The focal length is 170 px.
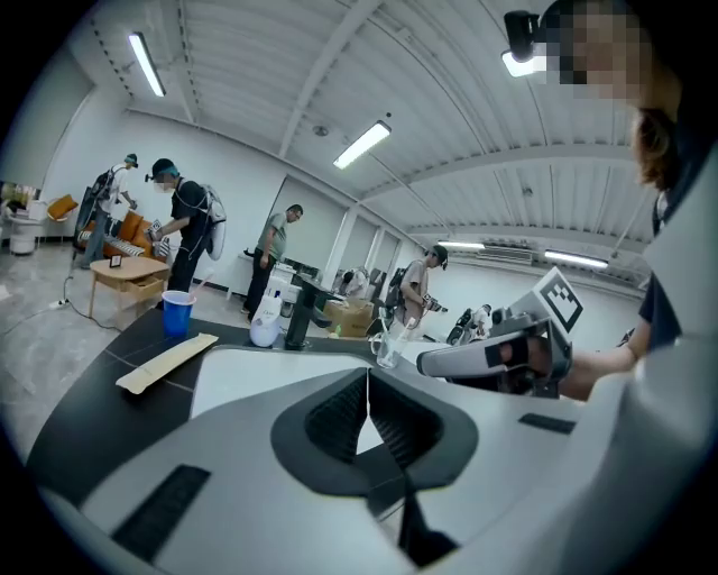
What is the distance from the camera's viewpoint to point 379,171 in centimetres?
268.0

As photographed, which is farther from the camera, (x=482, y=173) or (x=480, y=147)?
(x=482, y=173)

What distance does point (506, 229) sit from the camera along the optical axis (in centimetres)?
260.2

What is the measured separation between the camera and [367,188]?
3380 millimetres

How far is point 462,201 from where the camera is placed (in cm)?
261.5

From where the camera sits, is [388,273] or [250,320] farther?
[388,273]

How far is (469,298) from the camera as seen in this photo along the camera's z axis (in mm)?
4165

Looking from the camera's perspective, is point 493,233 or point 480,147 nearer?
point 480,147

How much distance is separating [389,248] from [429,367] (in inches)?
196.86

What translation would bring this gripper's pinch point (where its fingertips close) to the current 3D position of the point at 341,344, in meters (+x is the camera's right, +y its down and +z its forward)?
(-0.081, 0.153, 0.471)

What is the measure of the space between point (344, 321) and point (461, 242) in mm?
3176

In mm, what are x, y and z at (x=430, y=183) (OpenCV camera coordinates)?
(1157, -1746, 2518)

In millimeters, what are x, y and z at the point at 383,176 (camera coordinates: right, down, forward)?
(387, -2022, 2809)

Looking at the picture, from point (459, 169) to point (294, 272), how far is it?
3.04 metres

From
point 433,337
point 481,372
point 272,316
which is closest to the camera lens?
point 481,372

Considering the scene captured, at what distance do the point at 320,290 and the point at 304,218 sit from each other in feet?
11.65

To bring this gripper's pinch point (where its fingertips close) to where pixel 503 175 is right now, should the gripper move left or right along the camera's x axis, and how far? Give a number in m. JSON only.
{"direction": "right", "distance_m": 1.875}

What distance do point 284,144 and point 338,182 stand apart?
137.5 cm

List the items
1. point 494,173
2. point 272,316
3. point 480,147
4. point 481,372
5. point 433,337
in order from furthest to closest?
1. point 433,337
2. point 494,173
3. point 480,147
4. point 272,316
5. point 481,372

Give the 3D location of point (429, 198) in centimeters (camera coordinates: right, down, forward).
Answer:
(129.7, -170.7, 295.1)

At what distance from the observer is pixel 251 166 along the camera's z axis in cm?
250.6

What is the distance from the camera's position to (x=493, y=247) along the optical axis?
335.8 centimetres

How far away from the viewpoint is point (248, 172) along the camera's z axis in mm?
2504

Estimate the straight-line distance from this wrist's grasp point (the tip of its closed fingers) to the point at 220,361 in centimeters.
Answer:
33.2

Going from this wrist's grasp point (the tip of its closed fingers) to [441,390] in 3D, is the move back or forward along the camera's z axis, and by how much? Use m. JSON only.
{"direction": "back", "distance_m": 0.038}

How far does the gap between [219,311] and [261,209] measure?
207.1 centimetres

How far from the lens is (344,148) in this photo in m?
2.30
